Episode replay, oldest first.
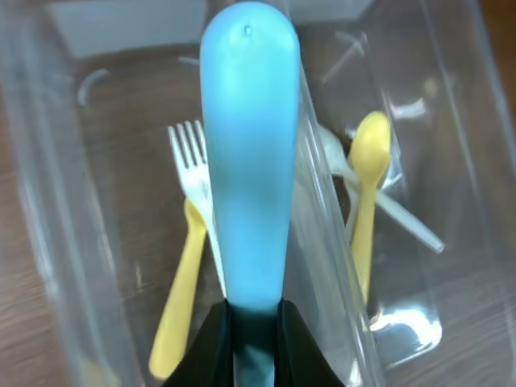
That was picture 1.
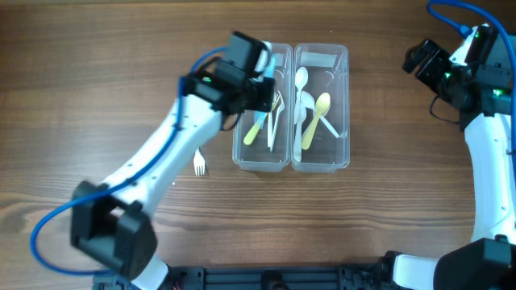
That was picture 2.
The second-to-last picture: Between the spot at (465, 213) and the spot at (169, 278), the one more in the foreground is the spot at (169, 278).
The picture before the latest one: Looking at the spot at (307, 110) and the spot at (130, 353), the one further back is the spot at (307, 110).
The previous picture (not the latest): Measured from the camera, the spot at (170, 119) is 26 centimeters away.
